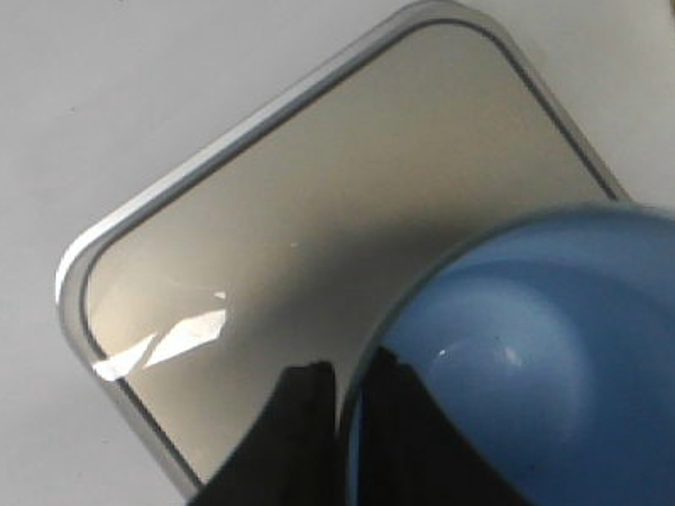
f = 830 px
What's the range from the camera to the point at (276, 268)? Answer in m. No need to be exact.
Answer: 0.21 m
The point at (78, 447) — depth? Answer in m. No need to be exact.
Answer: 0.24 m
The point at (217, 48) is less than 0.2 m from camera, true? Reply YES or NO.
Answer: NO
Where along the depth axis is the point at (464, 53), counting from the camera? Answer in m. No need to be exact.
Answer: 0.22 m
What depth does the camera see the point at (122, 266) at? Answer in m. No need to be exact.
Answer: 0.21 m
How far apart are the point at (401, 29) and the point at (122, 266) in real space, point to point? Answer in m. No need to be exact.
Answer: 0.10 m
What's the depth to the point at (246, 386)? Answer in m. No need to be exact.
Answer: 0.21 m
